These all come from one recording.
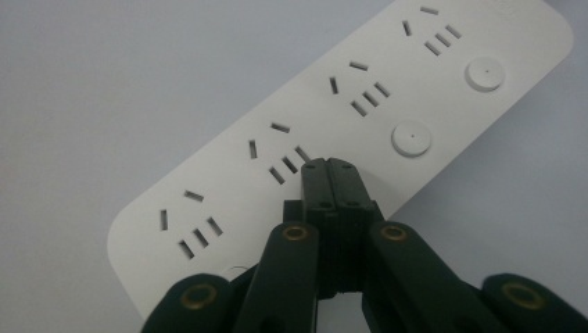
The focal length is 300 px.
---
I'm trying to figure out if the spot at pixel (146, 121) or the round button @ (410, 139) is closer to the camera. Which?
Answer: the round button @ (410, 139)
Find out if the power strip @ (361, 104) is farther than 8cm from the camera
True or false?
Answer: true
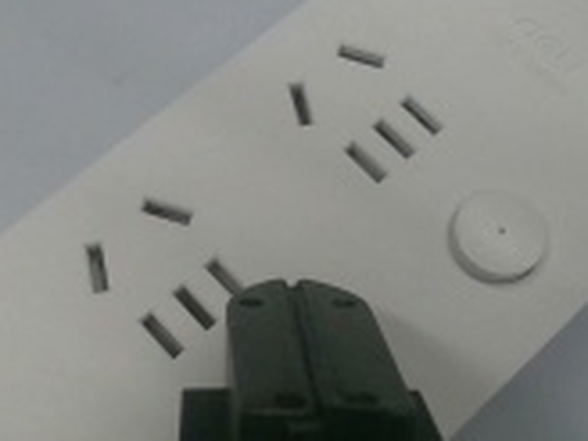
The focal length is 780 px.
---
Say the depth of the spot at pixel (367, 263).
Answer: 12cm
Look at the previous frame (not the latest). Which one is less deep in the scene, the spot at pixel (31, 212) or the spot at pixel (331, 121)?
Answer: the spot at pixel (331, 121)
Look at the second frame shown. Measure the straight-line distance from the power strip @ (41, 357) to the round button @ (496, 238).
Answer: 7cm
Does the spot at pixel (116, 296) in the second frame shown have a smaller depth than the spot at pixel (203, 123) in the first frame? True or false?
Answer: true
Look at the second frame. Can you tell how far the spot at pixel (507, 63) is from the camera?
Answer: 13cm
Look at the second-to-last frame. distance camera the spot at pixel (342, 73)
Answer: 12cm
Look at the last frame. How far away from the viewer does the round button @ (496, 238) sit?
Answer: 12cm
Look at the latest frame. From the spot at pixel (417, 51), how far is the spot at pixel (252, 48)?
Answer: 3cm
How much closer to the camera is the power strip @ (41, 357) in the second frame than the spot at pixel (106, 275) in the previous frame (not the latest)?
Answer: 3cm
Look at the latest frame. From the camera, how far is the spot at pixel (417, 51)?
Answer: 13cm
